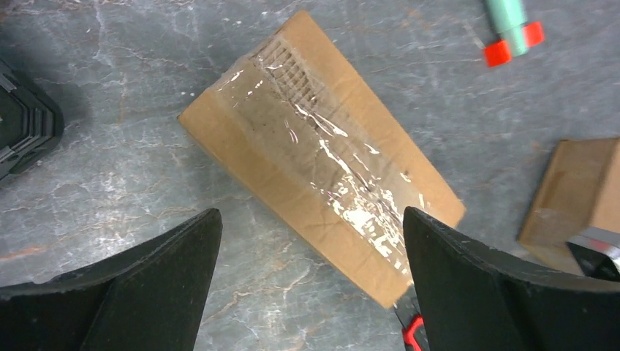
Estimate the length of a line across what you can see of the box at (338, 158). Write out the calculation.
Physical span ~ 9.6 cm
Endpoints: (279, 216), (388, 111)
Span in pixels = sqrt((388 - 279)**2 + (216 - 111)**2) = 151 px
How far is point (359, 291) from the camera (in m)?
0.34
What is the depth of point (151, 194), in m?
0.26
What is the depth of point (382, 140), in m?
0.20
